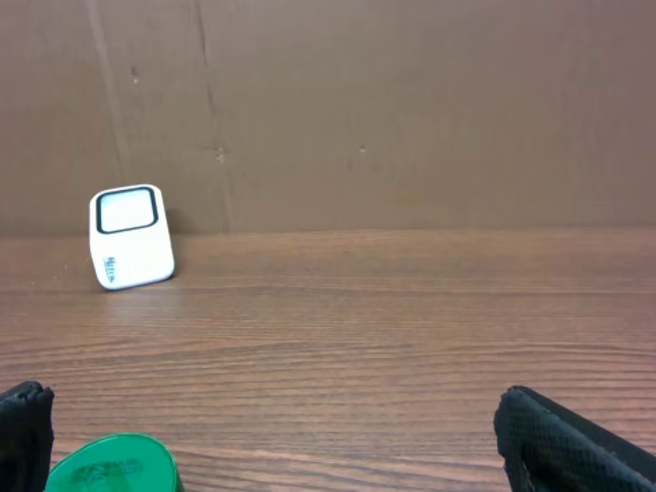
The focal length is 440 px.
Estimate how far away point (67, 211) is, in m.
0.682
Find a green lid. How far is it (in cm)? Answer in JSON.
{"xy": [123, 463], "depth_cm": 20.7}
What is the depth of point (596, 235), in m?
0.560
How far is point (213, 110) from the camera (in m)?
0.584
